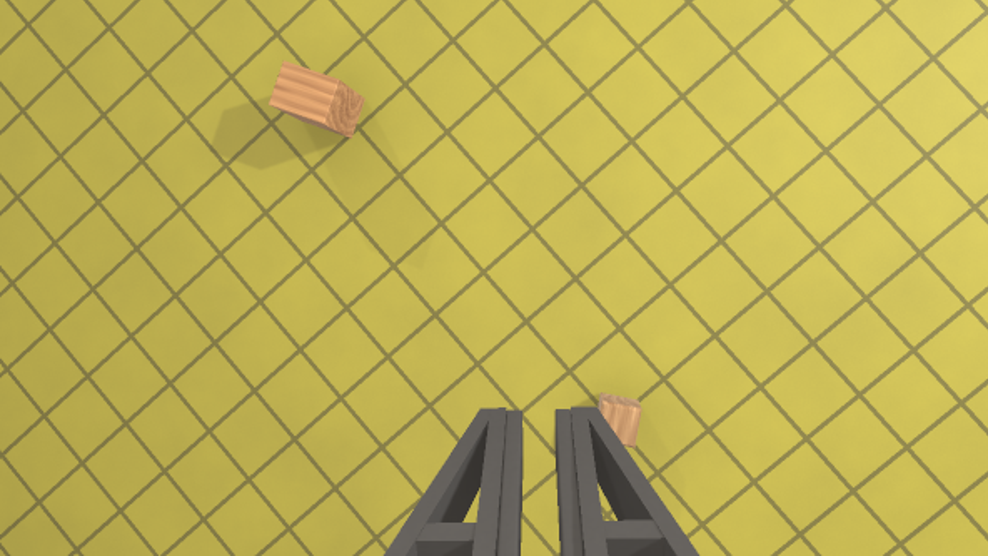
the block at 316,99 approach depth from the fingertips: 214 mm
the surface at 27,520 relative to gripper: 292 mm to the left, 207 mm down, 173 mm forward
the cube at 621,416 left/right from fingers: 42 mm to the right
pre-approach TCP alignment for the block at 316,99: 107 mm to the left, 23 mm up
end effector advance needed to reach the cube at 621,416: 159 mm
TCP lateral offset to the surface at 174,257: 204 mm to the left
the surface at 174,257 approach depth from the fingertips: 223 mm
